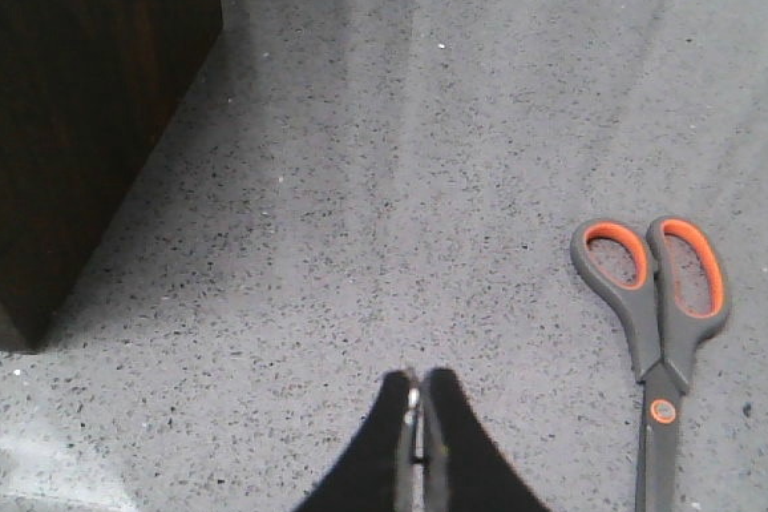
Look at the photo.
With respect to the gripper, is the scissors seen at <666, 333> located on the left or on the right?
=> right
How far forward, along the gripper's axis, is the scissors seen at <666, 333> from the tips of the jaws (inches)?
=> approx. 6.8 inches
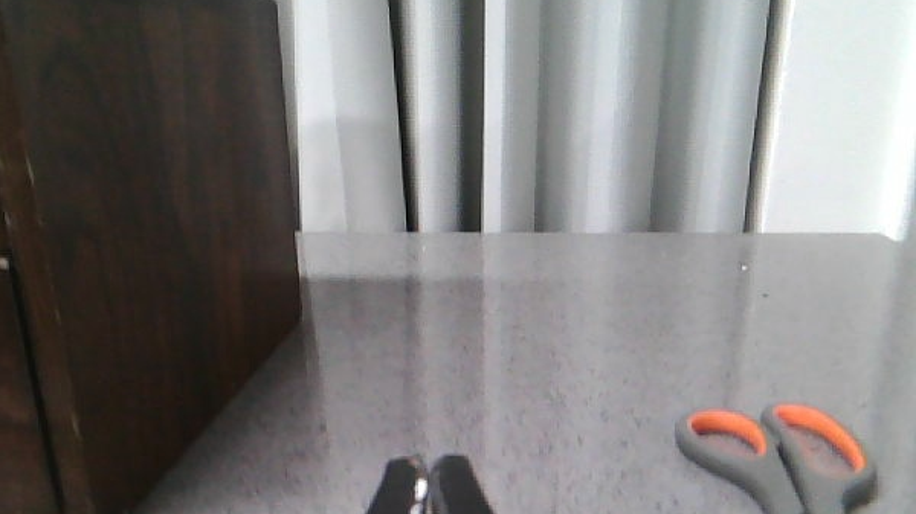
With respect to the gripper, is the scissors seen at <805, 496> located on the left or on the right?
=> right
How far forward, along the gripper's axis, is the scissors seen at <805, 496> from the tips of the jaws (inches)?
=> approx. 6.0 inches
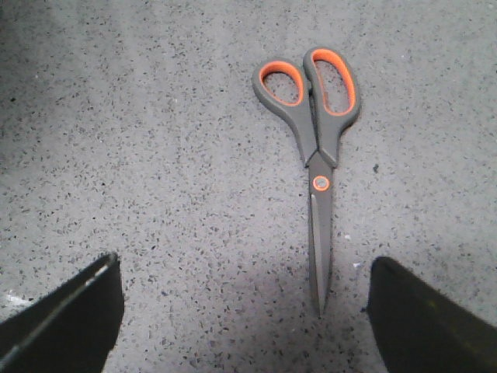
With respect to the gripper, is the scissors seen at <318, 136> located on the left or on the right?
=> right
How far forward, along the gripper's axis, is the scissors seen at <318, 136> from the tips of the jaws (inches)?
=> approx. 6.4 inches
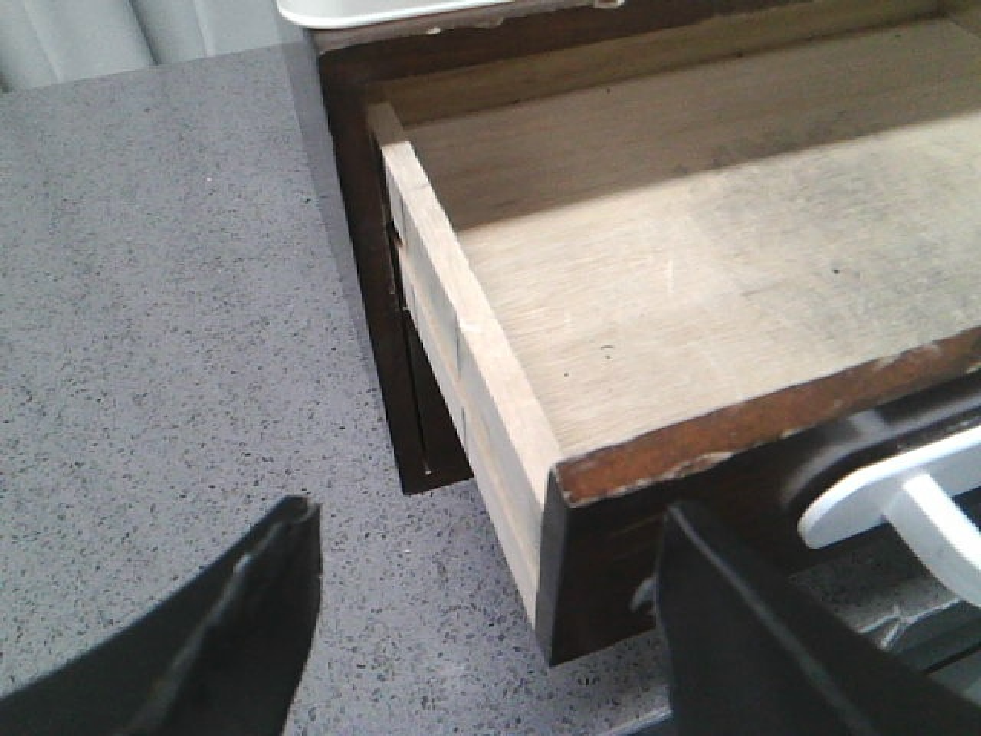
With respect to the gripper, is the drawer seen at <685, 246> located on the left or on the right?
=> right
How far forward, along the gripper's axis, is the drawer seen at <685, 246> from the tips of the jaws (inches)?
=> approx. 6.8 inches
